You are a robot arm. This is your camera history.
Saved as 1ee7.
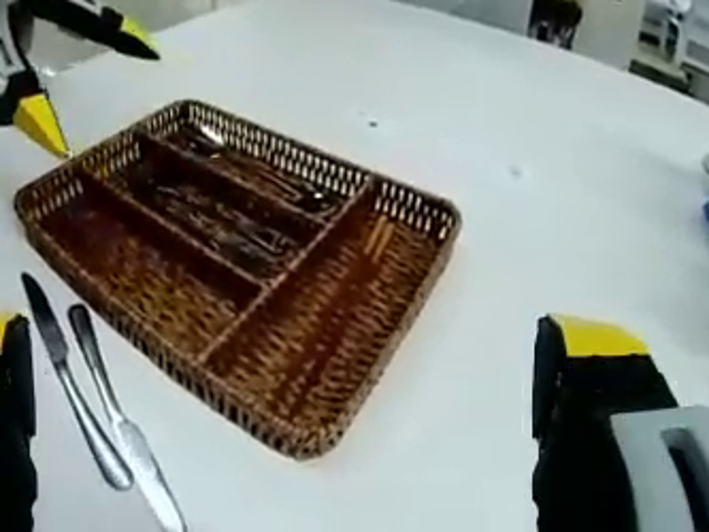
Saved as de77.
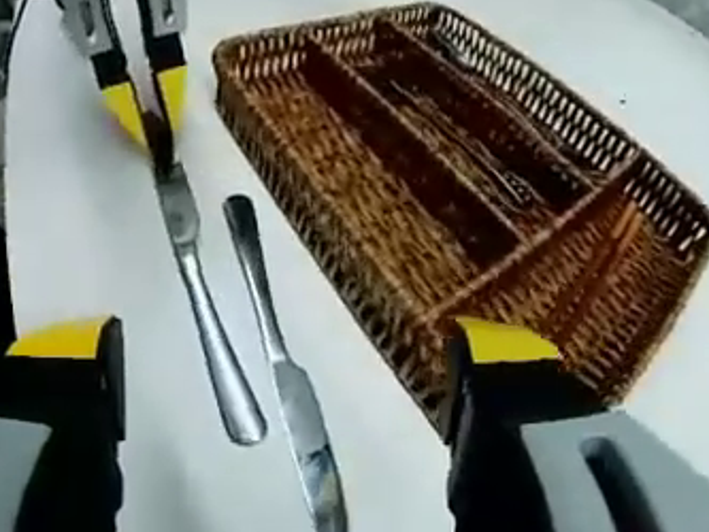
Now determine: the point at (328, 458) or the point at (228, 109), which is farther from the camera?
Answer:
the point at (228, 109)
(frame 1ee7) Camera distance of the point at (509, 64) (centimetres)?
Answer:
78.8 cm
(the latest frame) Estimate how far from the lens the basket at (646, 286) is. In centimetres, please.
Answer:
28.7 cm
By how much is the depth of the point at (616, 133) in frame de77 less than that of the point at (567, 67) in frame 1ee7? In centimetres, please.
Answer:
50.9 cm
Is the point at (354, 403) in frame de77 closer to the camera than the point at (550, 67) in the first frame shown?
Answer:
yes
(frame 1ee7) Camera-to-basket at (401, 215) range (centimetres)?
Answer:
44.3 cm
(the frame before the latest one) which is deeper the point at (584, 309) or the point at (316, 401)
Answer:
the point at (584, 309)
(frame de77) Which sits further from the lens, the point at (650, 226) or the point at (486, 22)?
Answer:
the point at (486, 22)
